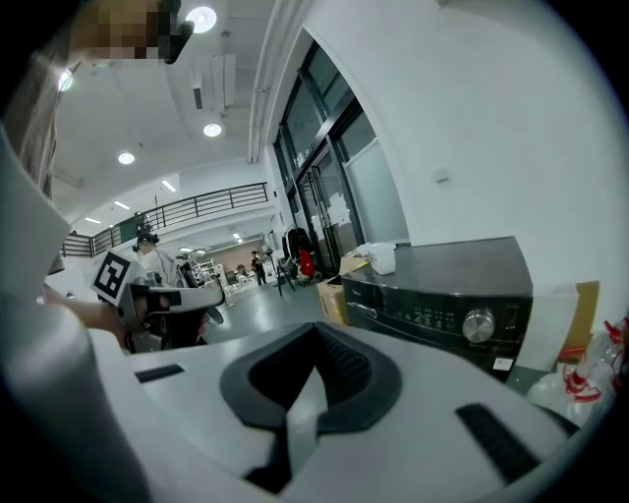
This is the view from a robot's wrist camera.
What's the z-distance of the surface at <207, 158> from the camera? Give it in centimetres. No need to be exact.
410 centimetres

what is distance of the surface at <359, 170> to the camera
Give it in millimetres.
1812 millimetres

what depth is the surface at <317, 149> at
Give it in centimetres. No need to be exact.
234 centimetres

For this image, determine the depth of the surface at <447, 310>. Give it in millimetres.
236 millimetres

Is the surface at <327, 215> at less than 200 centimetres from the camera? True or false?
False

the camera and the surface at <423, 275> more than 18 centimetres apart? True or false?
True

